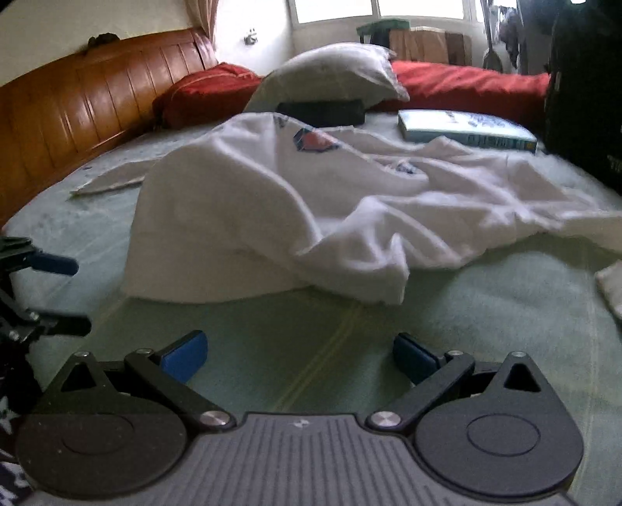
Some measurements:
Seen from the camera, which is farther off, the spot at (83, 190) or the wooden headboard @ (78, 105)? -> wooden headboard @ (78, 105)
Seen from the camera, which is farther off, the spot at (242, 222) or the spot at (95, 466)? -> spot at (242, 222)
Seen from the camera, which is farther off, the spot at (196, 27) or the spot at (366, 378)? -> spot at (196, 27)
